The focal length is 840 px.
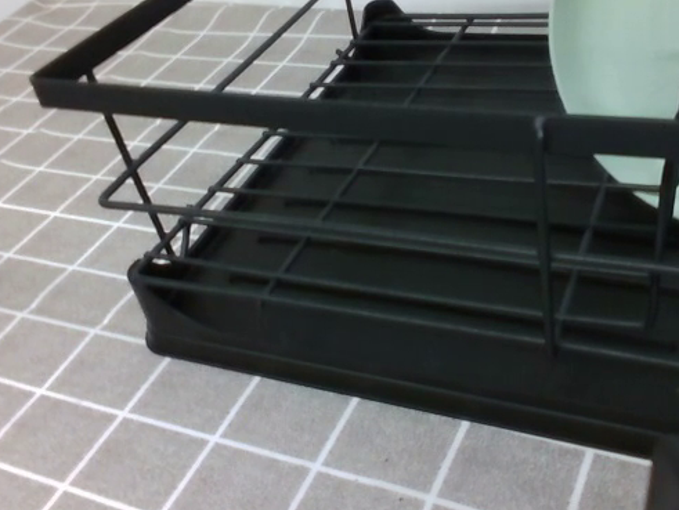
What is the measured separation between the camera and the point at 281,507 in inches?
12.47

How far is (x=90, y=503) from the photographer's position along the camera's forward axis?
1.098 ft

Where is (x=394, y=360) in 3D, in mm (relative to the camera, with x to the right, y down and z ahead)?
(22, 42, 330)

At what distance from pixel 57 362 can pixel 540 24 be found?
35.4 cm

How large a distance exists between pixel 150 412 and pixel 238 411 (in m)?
0.04

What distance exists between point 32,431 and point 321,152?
0.21 meters

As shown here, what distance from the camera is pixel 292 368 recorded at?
0.35 metres

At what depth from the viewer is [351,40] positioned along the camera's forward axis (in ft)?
1.86

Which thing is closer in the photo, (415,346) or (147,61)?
(415,346)

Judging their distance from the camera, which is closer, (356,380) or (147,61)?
(356,380)

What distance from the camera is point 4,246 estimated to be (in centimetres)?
47.0

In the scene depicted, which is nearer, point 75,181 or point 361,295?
point 361,295

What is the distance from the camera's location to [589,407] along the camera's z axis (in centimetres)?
29.4

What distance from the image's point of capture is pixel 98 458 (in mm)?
351

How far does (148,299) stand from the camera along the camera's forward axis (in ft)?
1.23

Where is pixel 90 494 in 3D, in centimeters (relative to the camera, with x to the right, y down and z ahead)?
(-9.9, 9.5, 33.9)

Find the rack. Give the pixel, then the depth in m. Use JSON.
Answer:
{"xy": [396, 278], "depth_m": 0.374}

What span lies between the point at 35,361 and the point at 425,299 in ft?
0.61
